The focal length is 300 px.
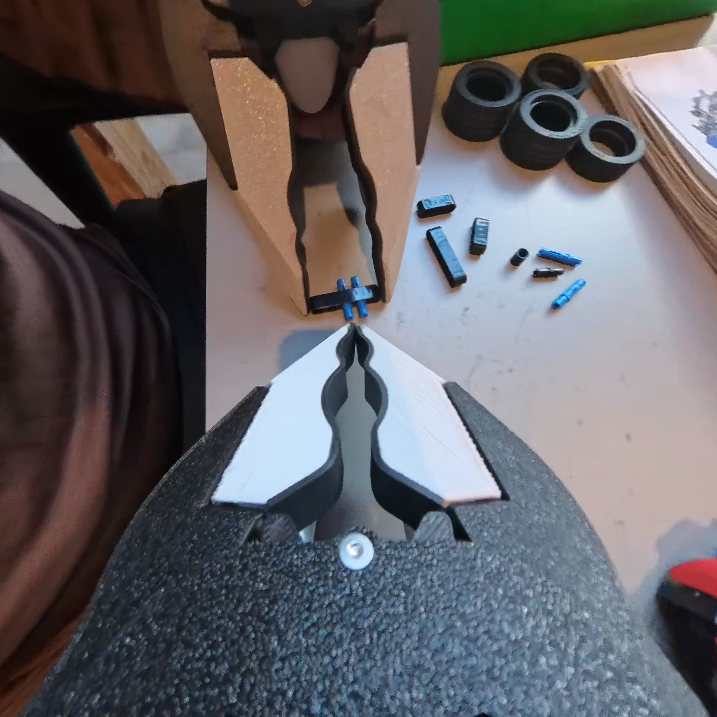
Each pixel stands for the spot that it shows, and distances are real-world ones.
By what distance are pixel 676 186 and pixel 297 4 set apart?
0.24 meters

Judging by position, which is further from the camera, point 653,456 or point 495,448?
point 653,456

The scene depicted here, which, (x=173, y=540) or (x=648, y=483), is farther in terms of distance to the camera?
(x=648, y=483)

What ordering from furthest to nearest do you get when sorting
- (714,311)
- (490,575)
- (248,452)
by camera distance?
(714,311) → (248,452) → (490,575)

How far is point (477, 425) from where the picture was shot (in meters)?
0.08

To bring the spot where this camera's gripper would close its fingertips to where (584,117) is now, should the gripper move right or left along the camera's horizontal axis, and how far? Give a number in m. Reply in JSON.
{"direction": "right", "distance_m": 0.139}

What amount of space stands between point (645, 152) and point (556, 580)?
279 millimetres

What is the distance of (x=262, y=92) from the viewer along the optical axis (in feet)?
0.37

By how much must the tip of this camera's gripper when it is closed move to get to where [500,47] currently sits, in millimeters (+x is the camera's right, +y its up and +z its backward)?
(107, 218, -72)

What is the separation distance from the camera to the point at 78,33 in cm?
17.8

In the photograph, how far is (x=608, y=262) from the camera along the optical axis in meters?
0.18

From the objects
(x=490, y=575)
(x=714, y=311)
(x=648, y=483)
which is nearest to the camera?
(x=490, y=575)

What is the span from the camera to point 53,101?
0.747 ft

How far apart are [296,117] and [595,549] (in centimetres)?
20.1

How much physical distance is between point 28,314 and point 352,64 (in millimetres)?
189

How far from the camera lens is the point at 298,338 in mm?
164

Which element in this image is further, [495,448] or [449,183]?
[449,183]

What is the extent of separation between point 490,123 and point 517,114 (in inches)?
0.61

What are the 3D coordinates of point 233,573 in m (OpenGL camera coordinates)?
(-0.020, -0.035, -0.049)

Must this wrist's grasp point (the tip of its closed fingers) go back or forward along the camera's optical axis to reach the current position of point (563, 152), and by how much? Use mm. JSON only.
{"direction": "forward", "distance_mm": 39}

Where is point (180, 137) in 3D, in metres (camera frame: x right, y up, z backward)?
(-0.629, 0.782, -1.063)

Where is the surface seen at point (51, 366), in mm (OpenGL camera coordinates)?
(-153, -4, -150)

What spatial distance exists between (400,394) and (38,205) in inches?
57.35

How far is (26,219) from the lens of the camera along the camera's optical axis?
0.620ft

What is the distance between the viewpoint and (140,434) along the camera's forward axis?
191 mm

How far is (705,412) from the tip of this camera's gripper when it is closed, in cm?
18.8

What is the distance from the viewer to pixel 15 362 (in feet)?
0.45
